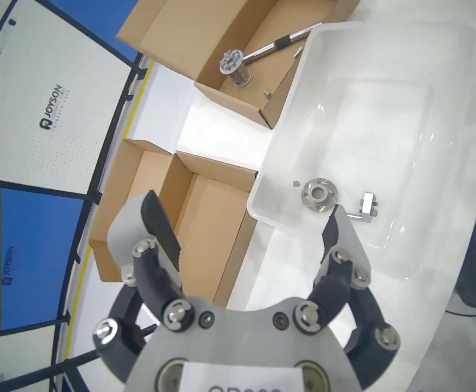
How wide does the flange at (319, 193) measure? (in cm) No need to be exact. Just about 5 cm.
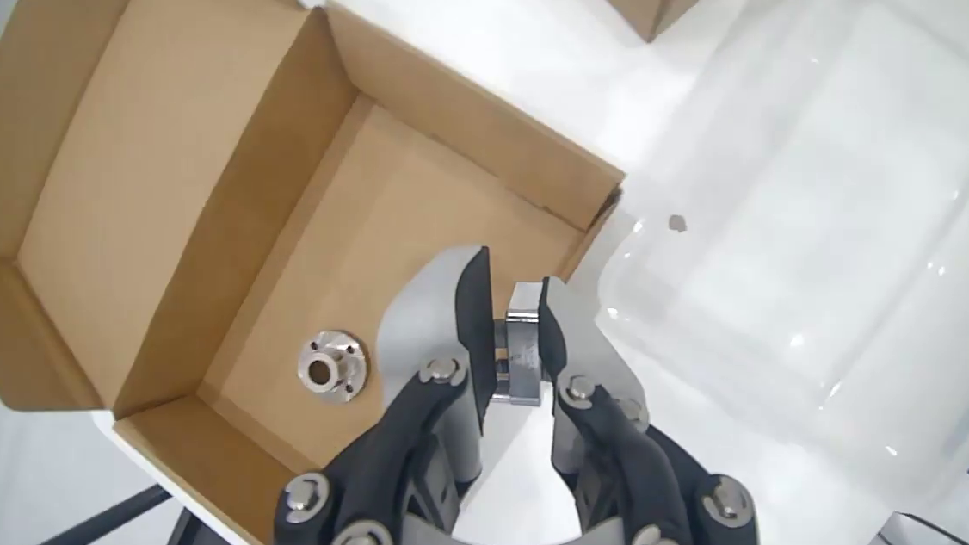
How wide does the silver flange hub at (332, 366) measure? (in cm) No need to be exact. Just about 5 cm.
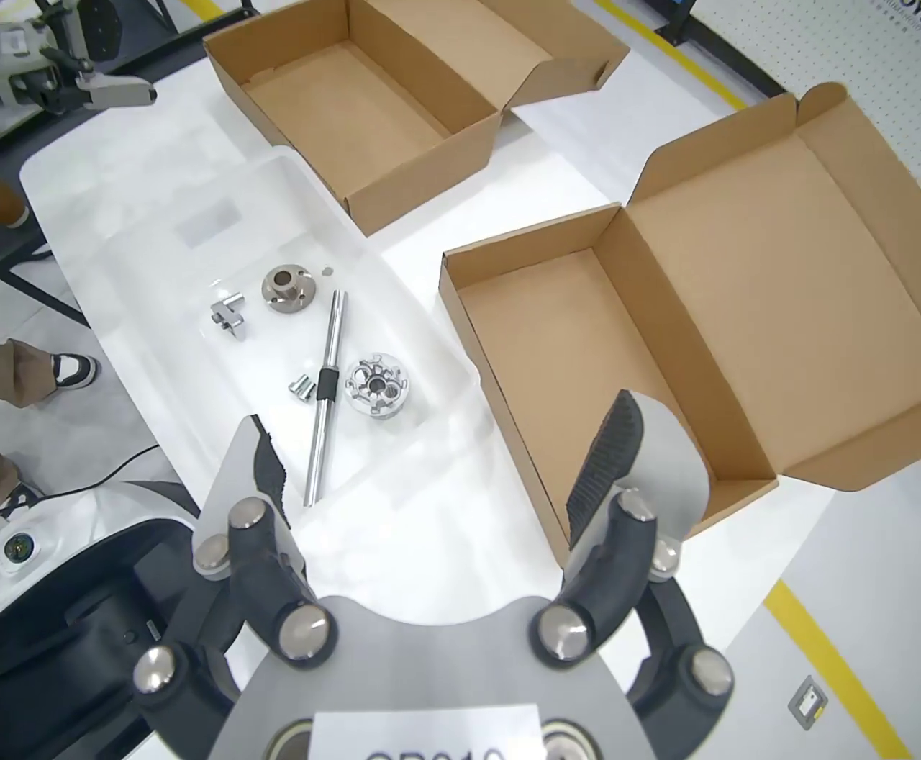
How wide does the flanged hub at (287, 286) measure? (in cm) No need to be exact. Just about 5 cm.
